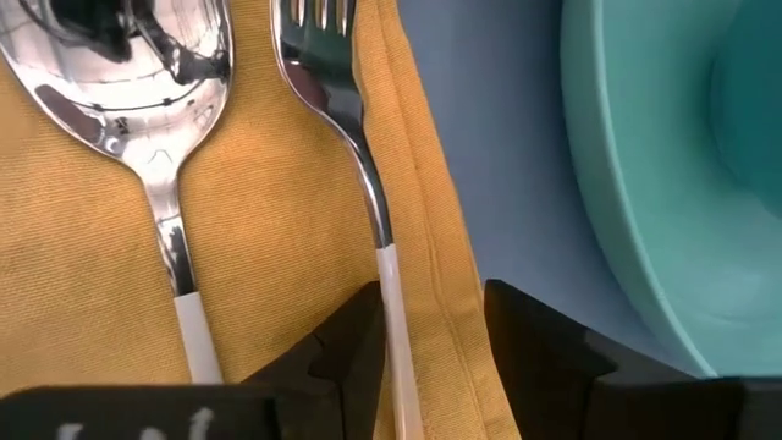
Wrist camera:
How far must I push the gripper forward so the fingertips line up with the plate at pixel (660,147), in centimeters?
Projected onto the approach axis, the distance from the fingertips to the plate at pixel (660,147) comes to 3 centimeters.
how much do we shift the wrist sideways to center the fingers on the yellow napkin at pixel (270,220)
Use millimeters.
Taken left-right from the claw, the yellow napkin at pixel (270,220) is located 41 millimeters to the left.
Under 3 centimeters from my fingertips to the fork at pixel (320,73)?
Nope
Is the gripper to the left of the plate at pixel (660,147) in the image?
Yep
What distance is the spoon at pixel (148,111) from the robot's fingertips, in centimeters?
Right now, the spoon at pixel (148,111) is 8 centimeters from the gripper tips.
